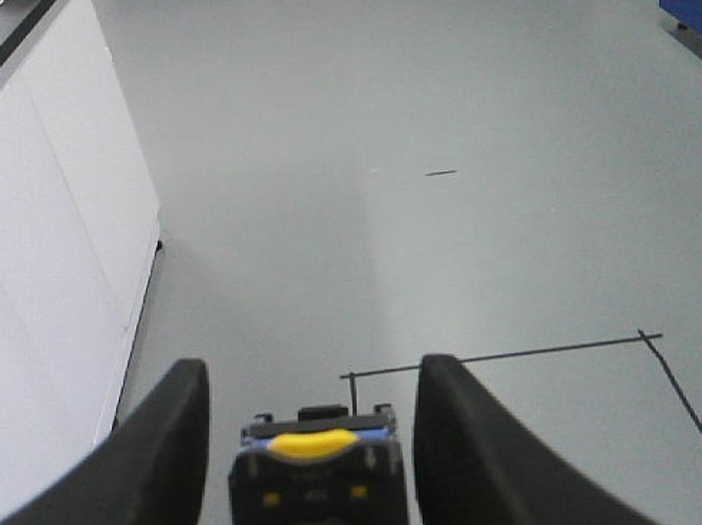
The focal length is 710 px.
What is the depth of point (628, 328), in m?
1.501
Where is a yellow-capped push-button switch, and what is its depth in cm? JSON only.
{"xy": [297, 445], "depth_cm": 12.0}
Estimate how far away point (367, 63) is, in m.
2.780
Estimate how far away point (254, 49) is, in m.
3.099
